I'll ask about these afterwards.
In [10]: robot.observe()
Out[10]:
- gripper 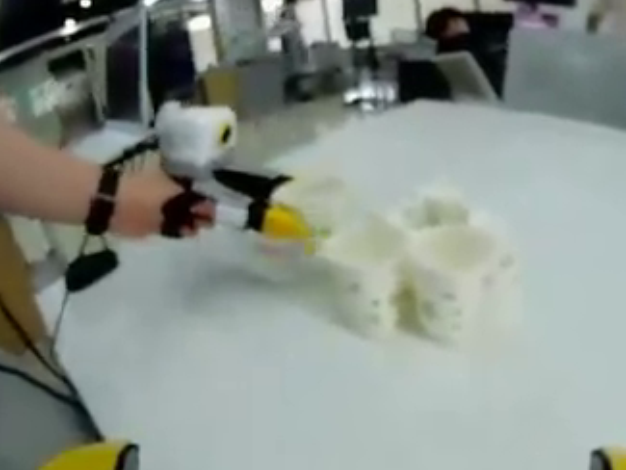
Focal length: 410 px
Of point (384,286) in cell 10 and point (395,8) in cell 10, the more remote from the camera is point (395,8) in cell 10.
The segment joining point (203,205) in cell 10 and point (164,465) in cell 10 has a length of 0.248 meters.
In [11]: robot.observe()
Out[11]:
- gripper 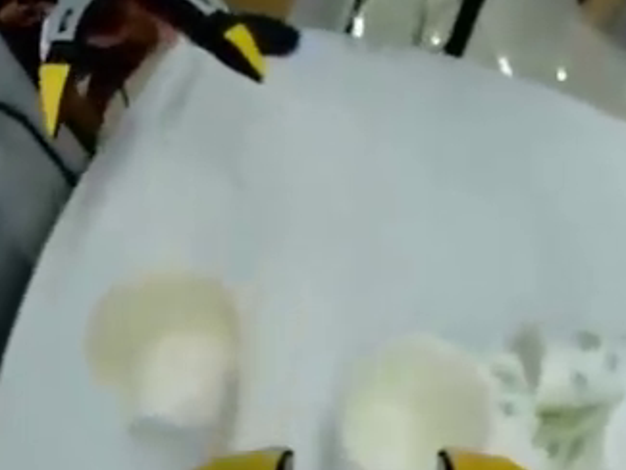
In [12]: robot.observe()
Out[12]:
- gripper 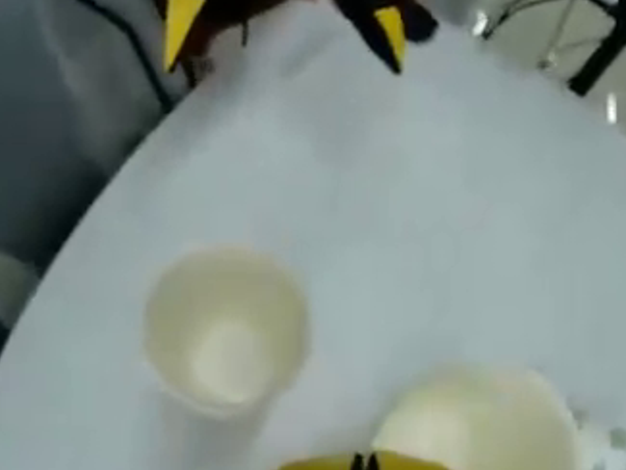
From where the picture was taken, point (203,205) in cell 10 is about 0.407 meters away.
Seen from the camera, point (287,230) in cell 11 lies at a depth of 0.310 meters.
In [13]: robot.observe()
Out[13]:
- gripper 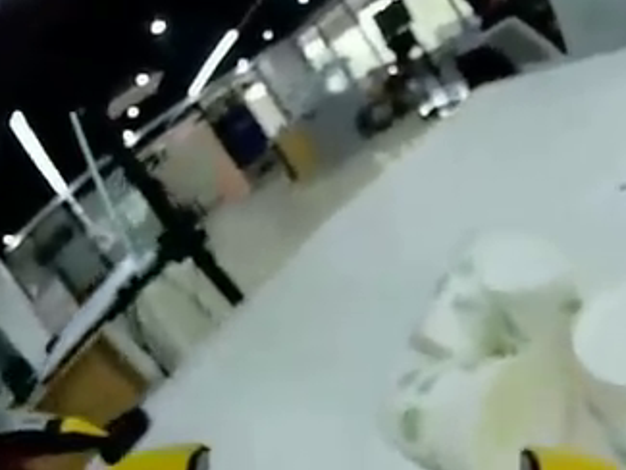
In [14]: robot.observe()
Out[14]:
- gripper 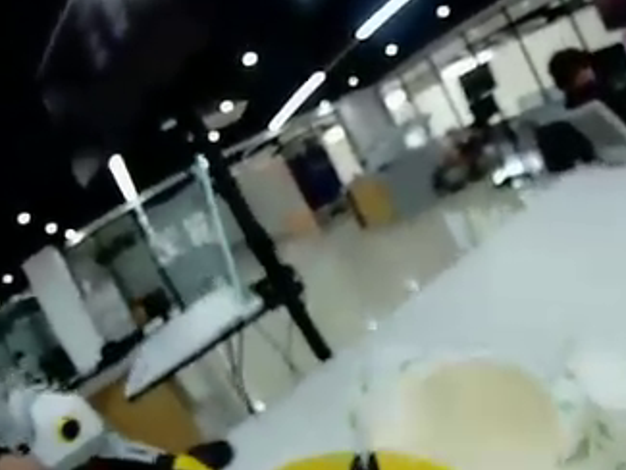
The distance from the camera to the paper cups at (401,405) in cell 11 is 0.162 meters.
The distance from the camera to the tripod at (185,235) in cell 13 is 0.718 meters.
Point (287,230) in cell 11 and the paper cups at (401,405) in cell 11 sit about 0.176 meters from each other.
